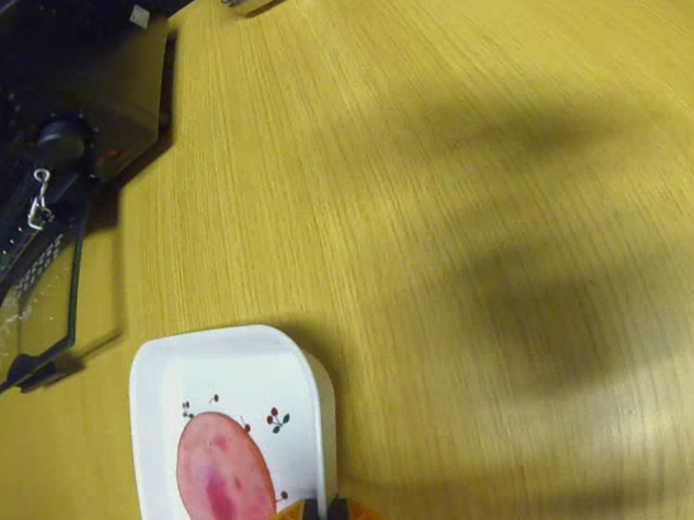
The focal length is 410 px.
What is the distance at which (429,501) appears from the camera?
0.454ft

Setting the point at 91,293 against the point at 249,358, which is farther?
the point at 91,293

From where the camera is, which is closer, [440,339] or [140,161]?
[440,339]

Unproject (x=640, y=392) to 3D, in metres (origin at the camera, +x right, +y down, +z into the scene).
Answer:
(0.115, 0.051, 0.119)

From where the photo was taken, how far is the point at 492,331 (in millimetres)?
154

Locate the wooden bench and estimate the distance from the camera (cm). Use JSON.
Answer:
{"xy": [523, 246], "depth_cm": 15.9}

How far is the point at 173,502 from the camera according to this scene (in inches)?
7.05

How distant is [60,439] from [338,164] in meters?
0.366

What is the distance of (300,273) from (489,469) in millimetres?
136

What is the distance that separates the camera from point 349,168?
0.210m

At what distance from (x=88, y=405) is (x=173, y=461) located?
13.6 centimetres

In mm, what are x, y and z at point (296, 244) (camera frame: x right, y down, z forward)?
(-26, -10, 209)

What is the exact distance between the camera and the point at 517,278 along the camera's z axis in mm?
156

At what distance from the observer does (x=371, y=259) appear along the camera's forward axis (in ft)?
0.616

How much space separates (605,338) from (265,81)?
0.277m

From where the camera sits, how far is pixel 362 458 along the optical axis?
0.157 m

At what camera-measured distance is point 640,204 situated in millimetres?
142

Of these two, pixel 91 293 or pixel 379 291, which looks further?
pixel 91 293

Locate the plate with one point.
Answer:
(293, 368)
